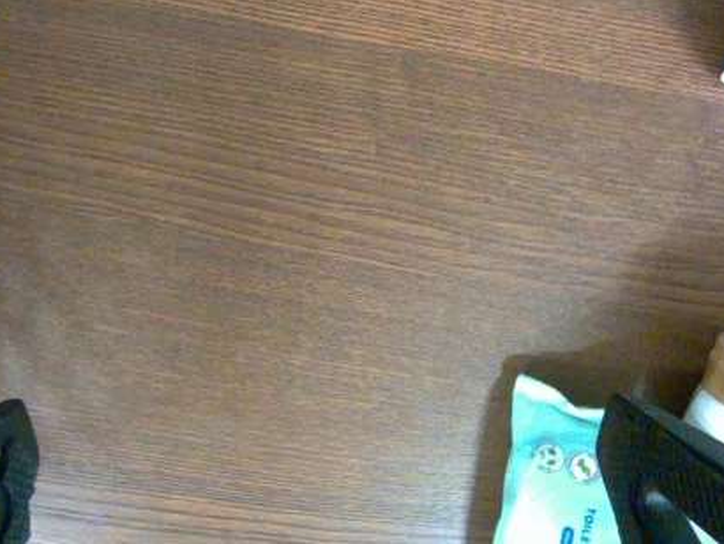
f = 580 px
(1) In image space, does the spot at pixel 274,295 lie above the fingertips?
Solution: Yes.
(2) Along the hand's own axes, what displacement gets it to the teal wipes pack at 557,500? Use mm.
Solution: Move 110 mm right, 157 mm down and 110 mm forward.
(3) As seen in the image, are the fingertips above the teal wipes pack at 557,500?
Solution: Yes.
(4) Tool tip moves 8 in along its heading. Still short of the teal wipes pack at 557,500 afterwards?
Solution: No.
